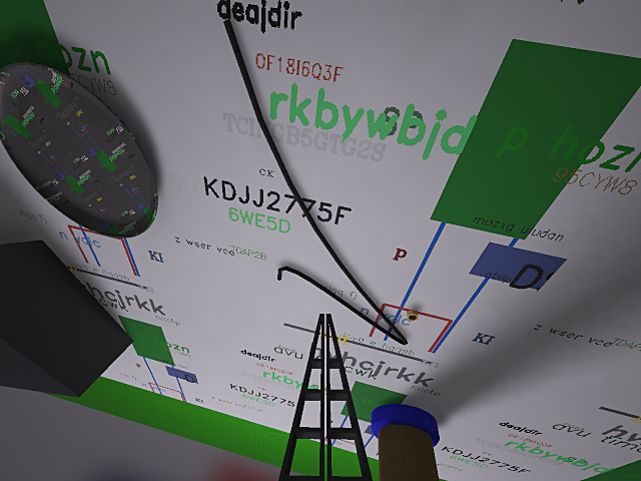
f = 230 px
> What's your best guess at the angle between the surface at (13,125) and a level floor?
Approximately 24°
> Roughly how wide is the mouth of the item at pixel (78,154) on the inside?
Approximately 5in
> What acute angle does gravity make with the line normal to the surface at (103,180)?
Approximately 0°
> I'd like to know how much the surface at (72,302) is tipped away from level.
Approximately 90°
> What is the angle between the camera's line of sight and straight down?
Approximately 33°
